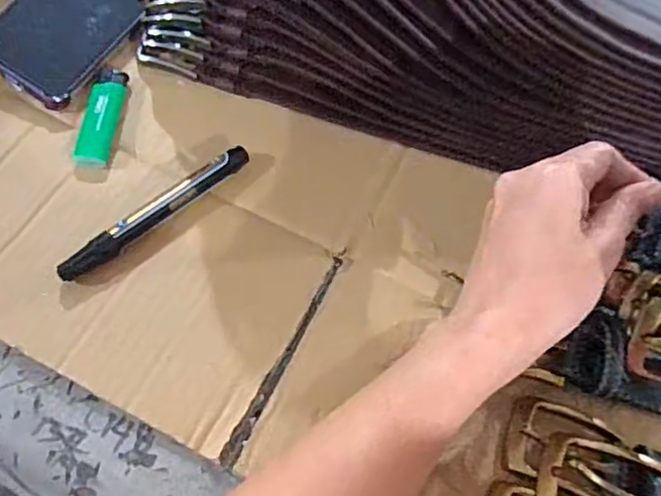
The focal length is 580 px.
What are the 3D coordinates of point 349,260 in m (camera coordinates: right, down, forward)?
(0.010, 0.008, 0.373)

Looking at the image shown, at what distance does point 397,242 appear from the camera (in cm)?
38.5

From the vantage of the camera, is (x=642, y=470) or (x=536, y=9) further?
(x=536, y=9)

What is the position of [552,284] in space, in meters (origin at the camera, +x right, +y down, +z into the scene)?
(0.094, 0.016, 0.268)

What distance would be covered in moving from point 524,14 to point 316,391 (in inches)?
9.98

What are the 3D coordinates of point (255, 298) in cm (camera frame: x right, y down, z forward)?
(-4.6, 3.1, 34.6)

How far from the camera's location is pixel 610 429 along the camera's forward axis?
334 millimetres

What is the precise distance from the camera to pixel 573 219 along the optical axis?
28.0 centimetres

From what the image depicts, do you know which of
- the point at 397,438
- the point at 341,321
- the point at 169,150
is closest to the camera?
the point at 397,438

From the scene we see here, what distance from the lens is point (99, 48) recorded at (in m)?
0.413

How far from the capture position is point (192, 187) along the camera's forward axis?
1.195 feet

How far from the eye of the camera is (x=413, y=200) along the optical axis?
402mm

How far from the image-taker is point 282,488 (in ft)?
0.782

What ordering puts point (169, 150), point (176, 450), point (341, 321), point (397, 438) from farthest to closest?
point (169, 150), point (341, 321), point (176, 450), point (397, 438)

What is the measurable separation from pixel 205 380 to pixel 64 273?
0.345 ft

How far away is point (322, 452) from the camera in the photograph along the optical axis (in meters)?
0.248

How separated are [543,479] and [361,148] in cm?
23.4

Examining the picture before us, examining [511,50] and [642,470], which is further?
[511,50]

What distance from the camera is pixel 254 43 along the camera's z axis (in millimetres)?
390

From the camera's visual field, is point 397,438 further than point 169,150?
No

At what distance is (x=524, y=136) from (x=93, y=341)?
0.305 m

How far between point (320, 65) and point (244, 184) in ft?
0.310

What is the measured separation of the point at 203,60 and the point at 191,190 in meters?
0.105
